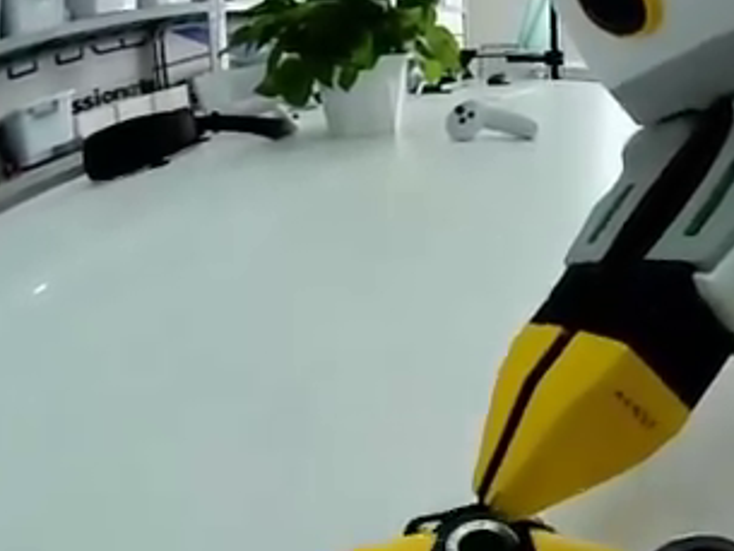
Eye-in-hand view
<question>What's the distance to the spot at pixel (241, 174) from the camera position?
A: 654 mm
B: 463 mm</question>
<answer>A: 654 mm</answer>
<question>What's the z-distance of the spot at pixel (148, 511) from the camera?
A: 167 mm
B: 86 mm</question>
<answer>A: 167 mm</answer>
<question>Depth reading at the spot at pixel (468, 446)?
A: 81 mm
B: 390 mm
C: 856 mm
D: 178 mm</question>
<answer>D: 178 mm</answer>
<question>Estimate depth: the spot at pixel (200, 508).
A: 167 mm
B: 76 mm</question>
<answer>A: 167 mm</answer>
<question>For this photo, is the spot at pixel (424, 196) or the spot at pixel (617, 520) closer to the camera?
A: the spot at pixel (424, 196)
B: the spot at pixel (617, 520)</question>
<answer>B: the spot at pixel (617, 520)</answer>
